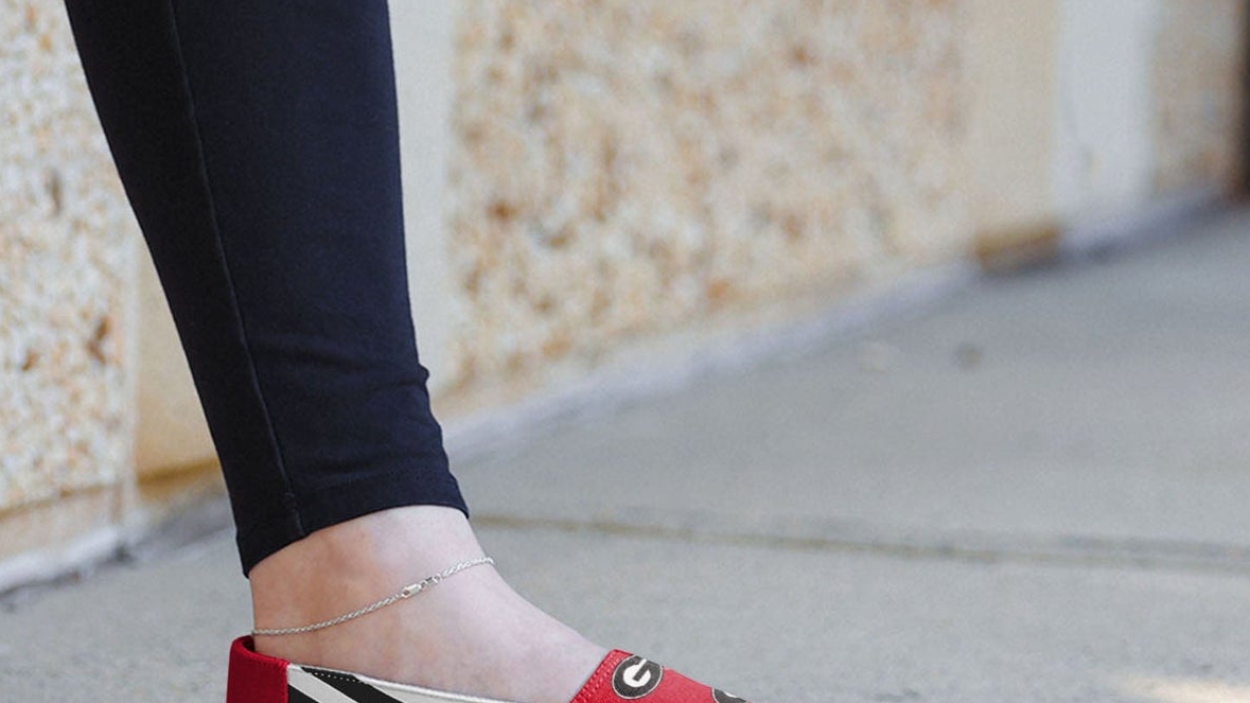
I need the actual distance from pixel (x=38, y=84) to the silver anklet chain located at (x=376, y=600), not the on-screen one. (Unit: m) Format: JSON
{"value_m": 0.52}
Please tell me the depth of the silver anklet chain as seen from the camera. (Unit: m) Format: JSON
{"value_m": 1.65}
Out of pixel (x=38, y=84) and pixel (x=346, y=383), which one is the farther away? Format: JSON
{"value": "pixel (x=38, y=84)"}
How long would a straight line from pixel (x=314, y=634) to pixel (x=348, y=426) be, in m? Format: JSON
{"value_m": 0.08}
What's the range from the camera to pixel (x=314, y=634), in m? Format: JSON
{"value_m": 1.66}
